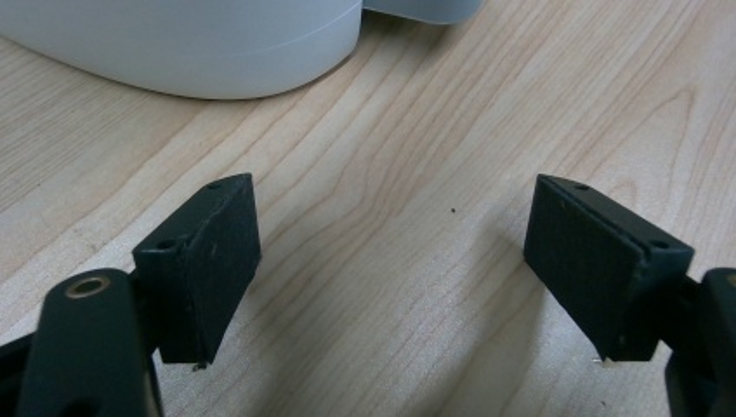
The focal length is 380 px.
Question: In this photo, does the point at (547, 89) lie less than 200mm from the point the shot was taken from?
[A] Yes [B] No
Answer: [A] Yes

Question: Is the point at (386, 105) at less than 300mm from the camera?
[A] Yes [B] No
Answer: [A] Yes

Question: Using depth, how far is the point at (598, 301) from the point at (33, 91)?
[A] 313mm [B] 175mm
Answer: [B] 175mm

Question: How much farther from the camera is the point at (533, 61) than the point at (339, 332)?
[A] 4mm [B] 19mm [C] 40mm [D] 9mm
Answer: [C] 40mm

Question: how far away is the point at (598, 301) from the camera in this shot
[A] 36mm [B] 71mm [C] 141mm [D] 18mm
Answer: [B] 71mm

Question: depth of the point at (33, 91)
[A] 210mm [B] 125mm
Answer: [B] 125mm

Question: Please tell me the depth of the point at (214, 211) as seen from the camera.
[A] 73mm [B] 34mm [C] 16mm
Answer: [A] 73mm

